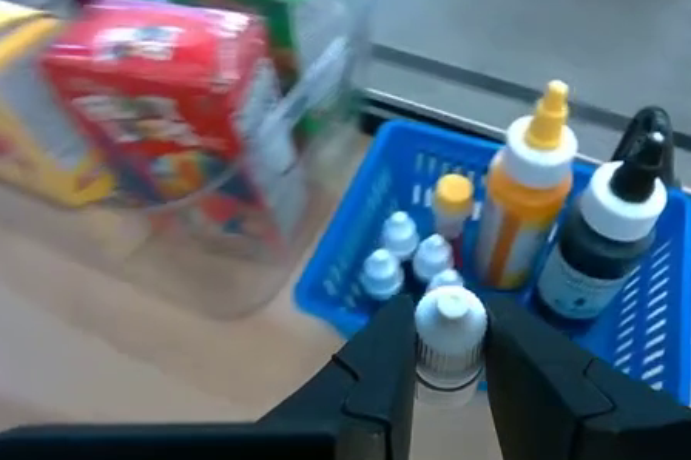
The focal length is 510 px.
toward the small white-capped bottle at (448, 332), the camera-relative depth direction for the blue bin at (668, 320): closer
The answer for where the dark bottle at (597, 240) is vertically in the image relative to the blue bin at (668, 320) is up.
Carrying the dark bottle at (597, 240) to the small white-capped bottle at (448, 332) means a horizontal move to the left in the frame.
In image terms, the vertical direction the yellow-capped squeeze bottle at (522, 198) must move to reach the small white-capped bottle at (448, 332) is down.
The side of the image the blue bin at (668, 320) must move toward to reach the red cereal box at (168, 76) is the left.
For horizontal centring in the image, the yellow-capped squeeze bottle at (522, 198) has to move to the left.
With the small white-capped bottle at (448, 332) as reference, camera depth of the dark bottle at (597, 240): farther.
